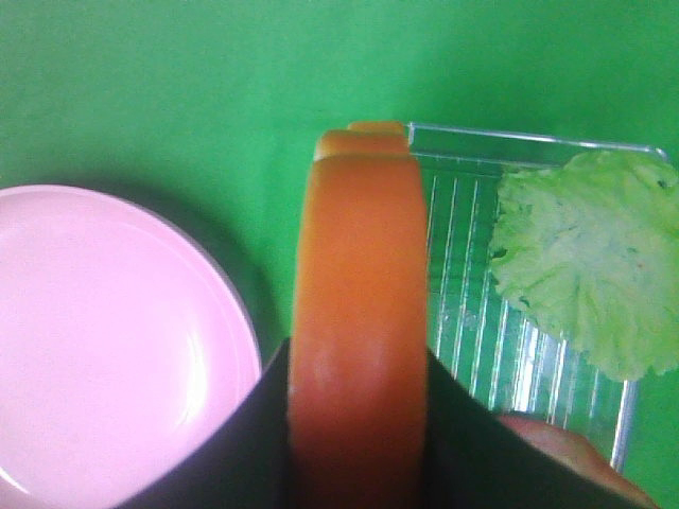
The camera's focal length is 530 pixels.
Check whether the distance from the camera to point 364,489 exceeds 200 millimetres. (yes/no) No.
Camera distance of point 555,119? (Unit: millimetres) 281 millimetres.
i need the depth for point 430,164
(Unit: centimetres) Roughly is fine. 29 centimetres.
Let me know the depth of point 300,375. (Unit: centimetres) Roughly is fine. 8 centimetres.
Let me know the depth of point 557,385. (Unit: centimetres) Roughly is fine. 29 centimetres.
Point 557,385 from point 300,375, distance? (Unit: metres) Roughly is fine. 0.26 metres.
